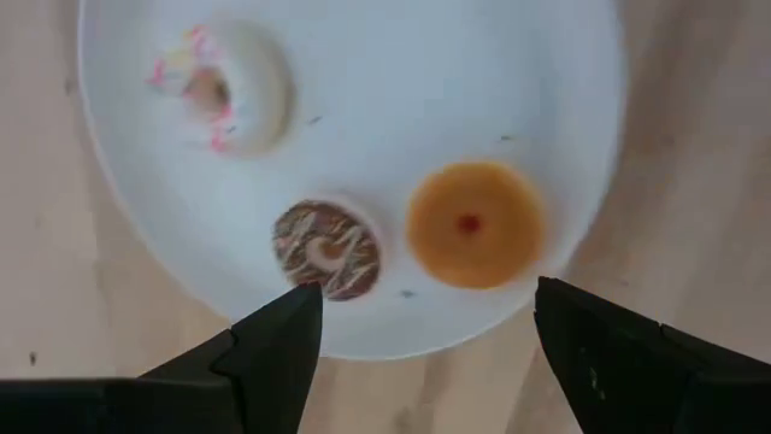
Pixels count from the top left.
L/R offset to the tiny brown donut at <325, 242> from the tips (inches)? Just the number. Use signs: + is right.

-1.4

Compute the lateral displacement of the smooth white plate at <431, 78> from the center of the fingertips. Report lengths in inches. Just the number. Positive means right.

0.2

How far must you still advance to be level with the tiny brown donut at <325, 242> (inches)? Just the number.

2.0

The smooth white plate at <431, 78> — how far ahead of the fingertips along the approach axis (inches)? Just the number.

2.1

